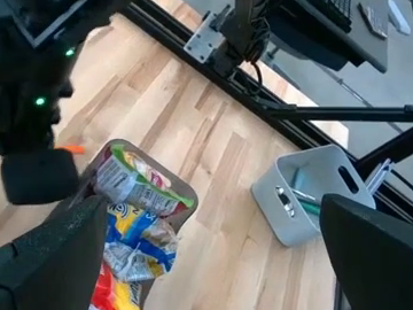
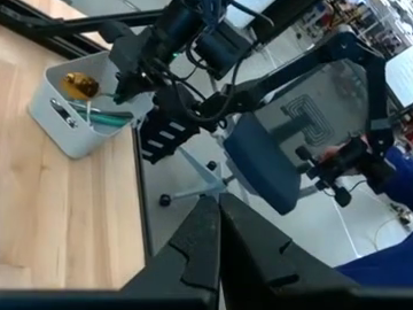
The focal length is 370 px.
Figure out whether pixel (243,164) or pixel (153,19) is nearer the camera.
Pixel (153,19)
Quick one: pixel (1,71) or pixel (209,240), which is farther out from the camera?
Pixel (1,71)
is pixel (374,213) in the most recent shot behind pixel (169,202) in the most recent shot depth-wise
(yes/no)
Yes
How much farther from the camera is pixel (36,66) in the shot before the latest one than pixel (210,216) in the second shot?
16.7 centimetres
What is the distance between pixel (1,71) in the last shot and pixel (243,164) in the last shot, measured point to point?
141.0 centimetres
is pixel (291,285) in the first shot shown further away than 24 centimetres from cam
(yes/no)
Yes
